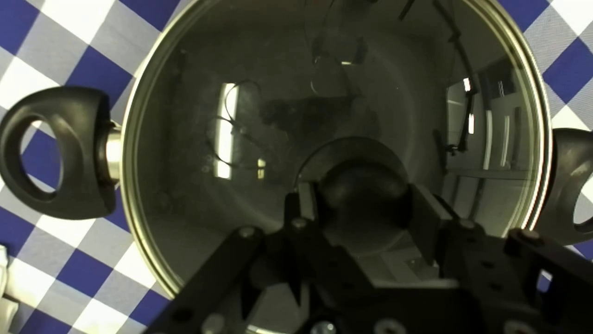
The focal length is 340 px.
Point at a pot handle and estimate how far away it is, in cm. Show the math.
Location: (71, 108)
Edges: (55, 88), (58, 217)
Apparent span = √((58 - 55)² + (217 - 88)²) = 129 px
True span ≈ 8.1 cm
Depth = focal length × true span / apparent span = 340 × 8.1 / 129 = 21.3 cm
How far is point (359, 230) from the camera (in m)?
0.152
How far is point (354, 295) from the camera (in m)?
0.085
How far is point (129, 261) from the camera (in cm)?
33.7
